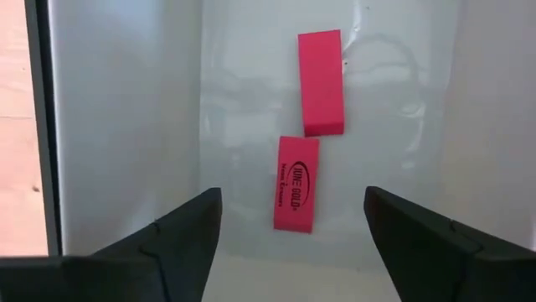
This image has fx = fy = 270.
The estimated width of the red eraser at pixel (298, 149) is 2.0 cm.
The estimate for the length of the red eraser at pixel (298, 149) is 4.9 cm.
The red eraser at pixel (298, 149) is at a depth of 13.9 cm.
